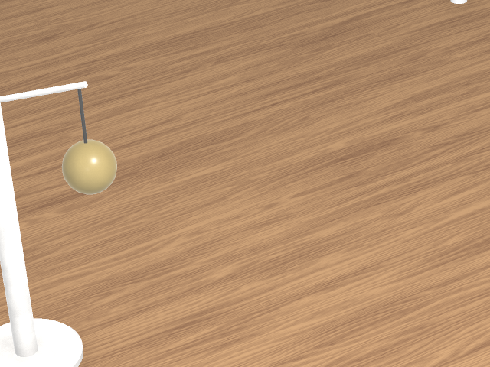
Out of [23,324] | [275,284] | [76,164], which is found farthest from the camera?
[275,284]

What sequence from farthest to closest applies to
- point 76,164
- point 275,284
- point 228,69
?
point 228,69 → point 275,284 → point 76,164

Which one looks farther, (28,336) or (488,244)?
(488,244)

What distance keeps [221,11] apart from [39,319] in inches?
36.08

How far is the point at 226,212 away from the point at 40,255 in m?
0.25

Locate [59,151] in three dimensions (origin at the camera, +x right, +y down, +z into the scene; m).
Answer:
(-0.268, -0.047, 2.149)

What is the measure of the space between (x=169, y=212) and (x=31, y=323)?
1.148 feet

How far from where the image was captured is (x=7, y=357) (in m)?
1.71

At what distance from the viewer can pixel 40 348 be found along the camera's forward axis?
172.2 centimetres

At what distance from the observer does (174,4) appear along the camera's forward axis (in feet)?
8.45

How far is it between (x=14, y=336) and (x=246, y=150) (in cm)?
54.9

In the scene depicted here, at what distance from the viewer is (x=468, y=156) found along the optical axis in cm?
207.7

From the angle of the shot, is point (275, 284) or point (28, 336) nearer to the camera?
point (28, 336)

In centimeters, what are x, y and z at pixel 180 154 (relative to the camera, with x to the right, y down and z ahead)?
(-9.2, -4.2, 212.4)

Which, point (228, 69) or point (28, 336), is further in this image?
point (228, 69)

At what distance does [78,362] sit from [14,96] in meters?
0.35

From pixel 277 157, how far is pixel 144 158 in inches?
7.48

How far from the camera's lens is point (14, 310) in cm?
167.5

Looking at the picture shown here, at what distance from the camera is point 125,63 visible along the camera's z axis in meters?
2.39

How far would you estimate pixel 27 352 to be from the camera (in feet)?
5.60

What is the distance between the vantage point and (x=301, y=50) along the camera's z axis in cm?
239.5

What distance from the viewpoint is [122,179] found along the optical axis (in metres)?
2.07

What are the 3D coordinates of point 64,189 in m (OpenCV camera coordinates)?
(-0.249, 0.008, 2.056)
